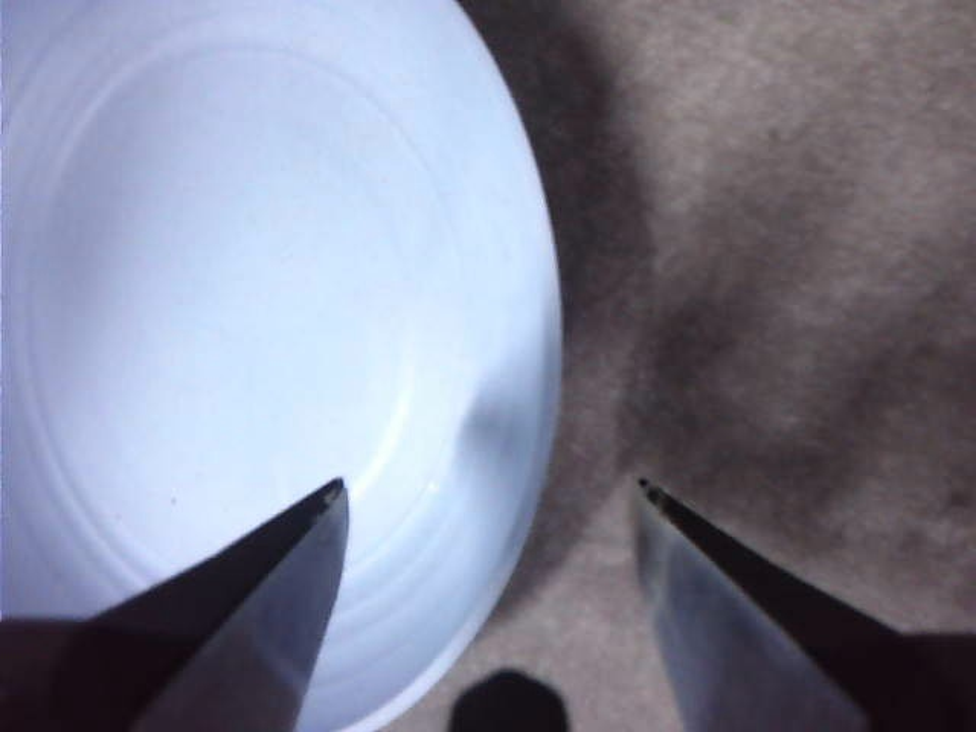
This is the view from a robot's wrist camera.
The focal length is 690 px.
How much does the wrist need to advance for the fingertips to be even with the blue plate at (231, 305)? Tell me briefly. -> About 2.2 inches.
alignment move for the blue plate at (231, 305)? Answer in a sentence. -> Shift 2.7 inches left and 0.9 inches up.
